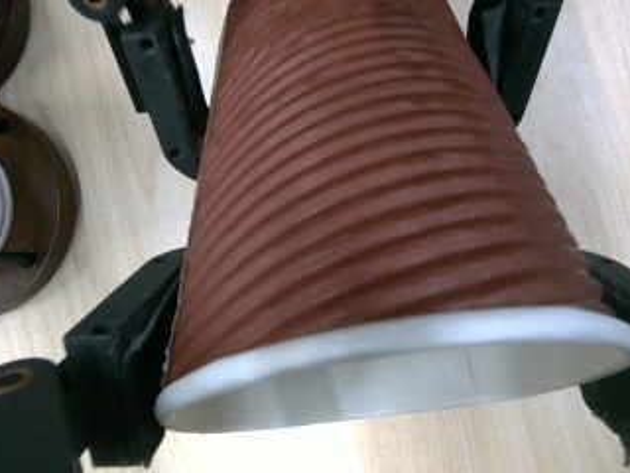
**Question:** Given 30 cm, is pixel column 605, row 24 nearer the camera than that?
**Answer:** yes

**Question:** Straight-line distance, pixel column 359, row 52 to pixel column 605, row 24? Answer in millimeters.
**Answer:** 202 mm

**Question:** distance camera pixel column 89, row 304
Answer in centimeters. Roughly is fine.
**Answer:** 21 cm

